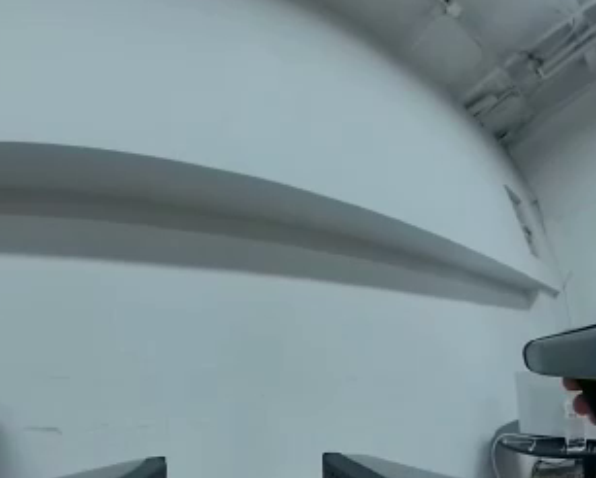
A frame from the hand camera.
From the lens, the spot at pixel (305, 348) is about 70.2 centimeters away.
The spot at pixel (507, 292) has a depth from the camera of 169.0 centimeters.
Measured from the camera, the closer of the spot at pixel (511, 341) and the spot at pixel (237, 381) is the spot at pixel (237, 381).
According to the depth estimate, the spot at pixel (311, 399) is 64.4 centimeters from the camera.
